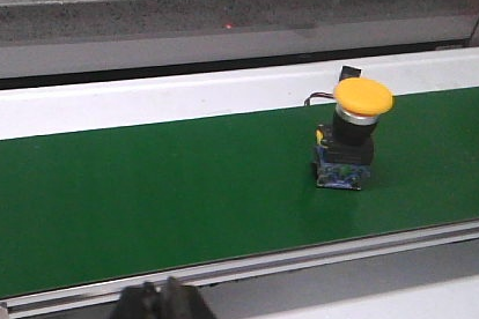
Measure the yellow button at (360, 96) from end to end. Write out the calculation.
True size ≈ 3.7 cm
Edge pixels: (334, 96), (392, 96)
Size in pixels = 392 - 334 = 58 px
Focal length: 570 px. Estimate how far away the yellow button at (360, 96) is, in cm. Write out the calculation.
Distance = focal length × true size / size in pixels = 570 × 3.7 / 58 = 36.4 cm
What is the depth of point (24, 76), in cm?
61.4
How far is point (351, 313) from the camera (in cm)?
42.1
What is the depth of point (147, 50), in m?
0.626
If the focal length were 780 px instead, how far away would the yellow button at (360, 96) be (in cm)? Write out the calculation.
Distance = focal length × true size / size in pixels = 780 × 3.7 / 58 = 49.8 cm
